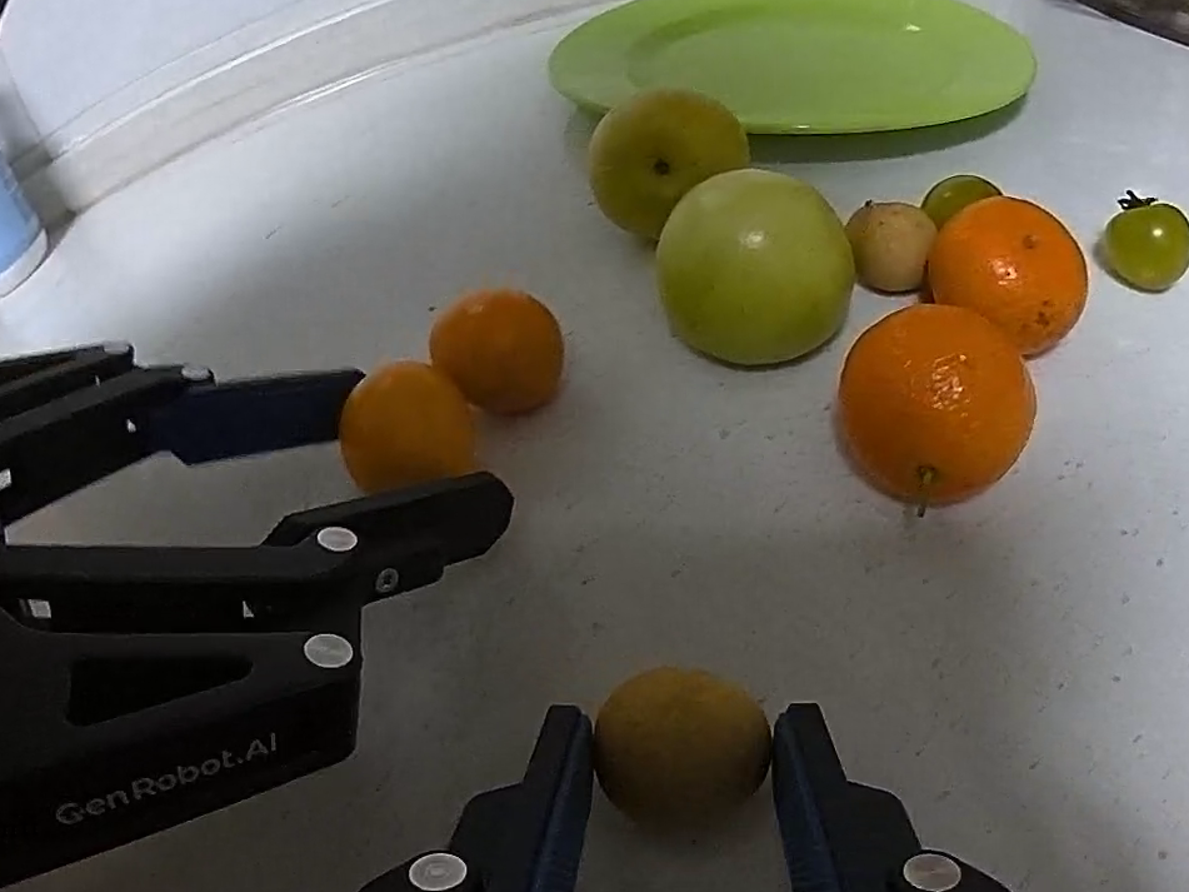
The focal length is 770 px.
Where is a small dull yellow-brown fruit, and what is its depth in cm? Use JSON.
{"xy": [682, 757], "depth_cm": 11.2}
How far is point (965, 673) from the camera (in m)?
0.14
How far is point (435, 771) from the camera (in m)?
0.14
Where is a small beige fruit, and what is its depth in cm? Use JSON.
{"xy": [892, 244], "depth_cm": 19.2}
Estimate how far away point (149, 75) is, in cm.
35.2
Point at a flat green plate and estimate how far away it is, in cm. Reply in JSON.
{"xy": [798, 50], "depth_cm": 32.3}
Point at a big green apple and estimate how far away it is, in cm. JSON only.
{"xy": [754, 269], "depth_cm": 16.9}
